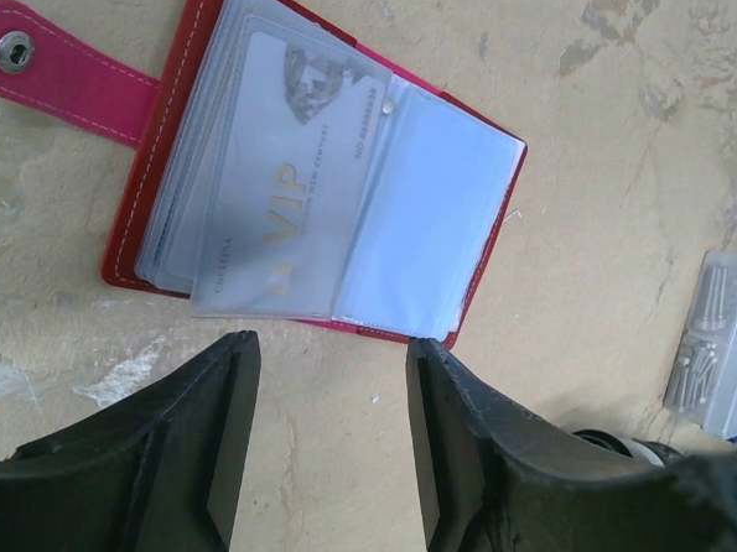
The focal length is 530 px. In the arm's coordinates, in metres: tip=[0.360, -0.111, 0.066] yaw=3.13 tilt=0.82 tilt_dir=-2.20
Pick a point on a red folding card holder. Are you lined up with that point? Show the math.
Red folding card holder: pixel (423, 218)
Where the gripper would land if lowered vertically: (268, 307)
Error right in the picture ≈ 0.069 m
Error up in the picture ≈ 0.027 m
Picture right, in the arm's axes = (cos(yaw), sin(yaw)) = (cos(3.13), sin(3.13)) = (-1.000, 0.012)
Picture up, in the arm's axes = (-sin(yaw), cos(yaw)) = (-0.012, -1.000)
Move = error right · picture right + error up · picture up = 0.069 · (-1.000, 0.012) + 0.027 · (-0.012, -1.000) = (-0.069, -0.026) m
Target = tip + move = (0.360, -0.111) + (-0.069, -0.026) = (0.291, -0.137) m
Distance to move = √((-0.069)² + (-0.026)²) = 0.074 m
Lined up (within 0.02 m)? 0.074 ≥ 0.02, so no
